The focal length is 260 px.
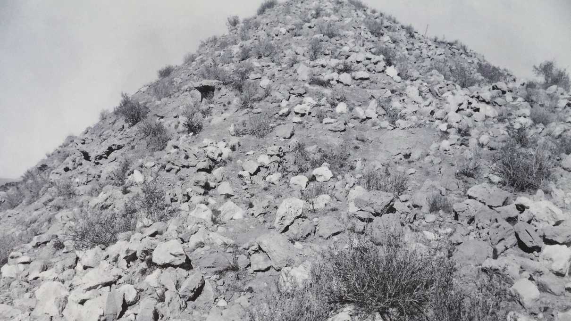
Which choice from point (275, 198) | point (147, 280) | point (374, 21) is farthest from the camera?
point (374, 21)

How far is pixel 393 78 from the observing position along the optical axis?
7480 mm

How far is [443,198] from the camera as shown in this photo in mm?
3945

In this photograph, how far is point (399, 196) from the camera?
4086 mm

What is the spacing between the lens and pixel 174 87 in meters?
9.59

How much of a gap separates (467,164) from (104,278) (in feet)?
18.4

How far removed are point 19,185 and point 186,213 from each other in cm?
1021

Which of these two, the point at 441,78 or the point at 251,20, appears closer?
the point at 441,78

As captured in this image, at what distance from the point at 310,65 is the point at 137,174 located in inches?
223

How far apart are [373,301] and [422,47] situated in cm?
1119

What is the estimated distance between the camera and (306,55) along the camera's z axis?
866cm

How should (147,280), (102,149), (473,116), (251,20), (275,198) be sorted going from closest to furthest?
(147,280)
(275,198)
(473,116)
(102,149)
(251,20)

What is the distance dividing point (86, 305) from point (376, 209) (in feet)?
11.8

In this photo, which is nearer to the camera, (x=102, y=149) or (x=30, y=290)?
(x=30, y=290)

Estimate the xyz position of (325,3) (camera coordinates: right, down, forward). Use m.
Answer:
(1.92, -7.46, 12.48)

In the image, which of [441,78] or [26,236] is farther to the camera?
[441,78]

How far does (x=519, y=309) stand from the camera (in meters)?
2.43

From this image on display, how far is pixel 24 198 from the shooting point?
816 centimetres

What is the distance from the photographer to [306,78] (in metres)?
7.45

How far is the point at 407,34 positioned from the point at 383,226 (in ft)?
37.2

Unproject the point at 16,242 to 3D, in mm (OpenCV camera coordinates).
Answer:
(-5228, 1588, 5109)

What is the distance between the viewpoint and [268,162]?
5168 mm

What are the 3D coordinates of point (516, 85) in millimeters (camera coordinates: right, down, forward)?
(6593, -2141, 7496)
